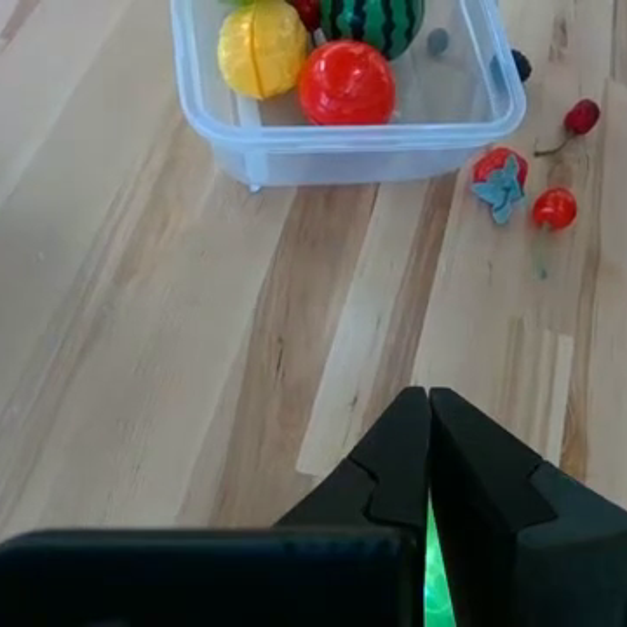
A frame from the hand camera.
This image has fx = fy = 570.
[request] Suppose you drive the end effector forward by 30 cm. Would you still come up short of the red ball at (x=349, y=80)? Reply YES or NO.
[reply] NO
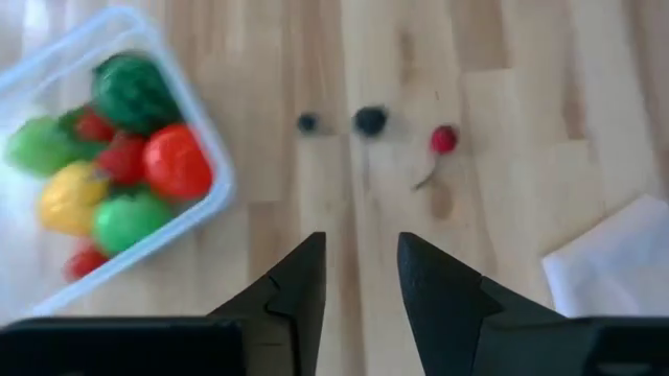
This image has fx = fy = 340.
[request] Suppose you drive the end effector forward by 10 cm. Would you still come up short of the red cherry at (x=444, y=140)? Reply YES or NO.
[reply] YES
